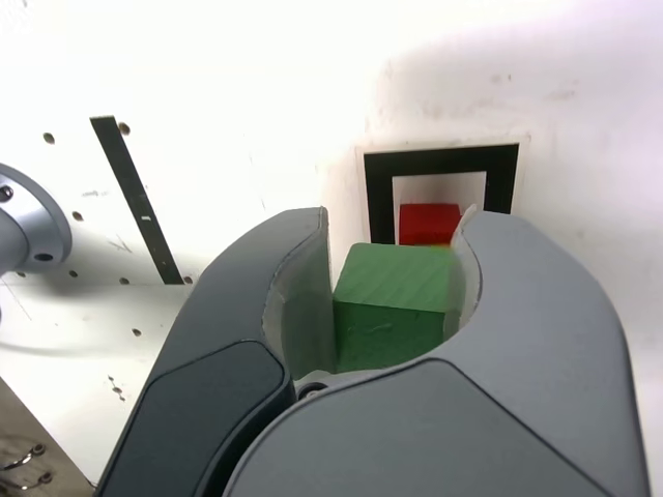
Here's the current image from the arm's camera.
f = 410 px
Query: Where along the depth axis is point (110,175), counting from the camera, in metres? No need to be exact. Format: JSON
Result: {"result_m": 0.31}
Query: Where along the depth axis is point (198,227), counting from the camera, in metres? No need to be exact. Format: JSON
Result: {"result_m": 0.32}
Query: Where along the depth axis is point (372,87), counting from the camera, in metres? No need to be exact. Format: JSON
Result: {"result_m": 0.25}
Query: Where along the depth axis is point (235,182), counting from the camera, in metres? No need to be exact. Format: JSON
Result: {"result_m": 0.30}
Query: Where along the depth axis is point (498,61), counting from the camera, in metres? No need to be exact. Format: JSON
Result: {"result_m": 0.23}
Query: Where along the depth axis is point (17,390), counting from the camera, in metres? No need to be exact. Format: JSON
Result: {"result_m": 0.51}
